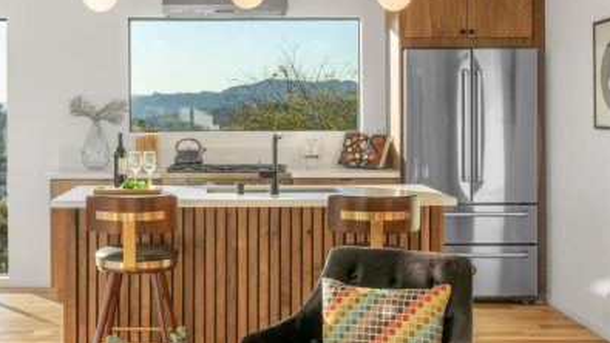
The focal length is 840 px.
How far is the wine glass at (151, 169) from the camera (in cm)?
439.6
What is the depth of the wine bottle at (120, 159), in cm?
489.1
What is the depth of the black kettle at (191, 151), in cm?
696.1
